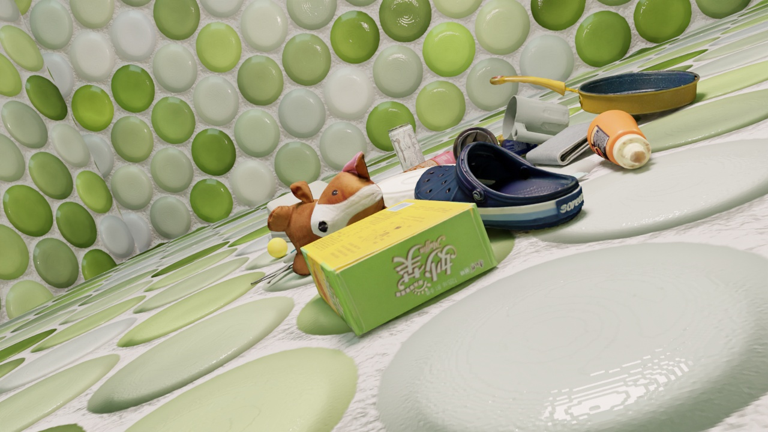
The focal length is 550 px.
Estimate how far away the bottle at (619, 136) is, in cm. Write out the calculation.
Opposite edges: (587, 142), (649, 143)
Actual size ≈ 7.9 cm
Apparent size = √((649 − 587)² + (143 − 142)²) = 62 px
Depth = focal length × actual size / apparent size = 550 × 7.9 / 62 = 70.1 cm
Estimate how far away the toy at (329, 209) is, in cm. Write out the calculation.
Opposite edges: (271, 231), (361, 152)
Actual size ≈ 17.7 cm
Apparent size = √((361 − 271)² + (231 − 152)²) = 120 px
Depth = focal length × actual size / apparent size = 550 × 17.7 / 120 = 81.1 cm
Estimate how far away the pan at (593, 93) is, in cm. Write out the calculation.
Opposite edges: (491, 84), (699, 77)
Actual size ≈ 38.3 cm
Apparent size = √((699 − 491)² + (84 − 77)²) = 208 px
Depth = focal length × actual size / apparent size = 550 × 38.3 / 208 = 101.3 cm
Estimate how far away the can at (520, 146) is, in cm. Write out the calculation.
Opposite edges: (498, 138), (537, 145)
Actual size ≈ 8.3 cm
Apparent size = √((537 − 498)² + (145 − 138)²) = 40 px
Depth = focal length × actual size / apparent size = 550 × 8.3 / 40 = 114.1 cm
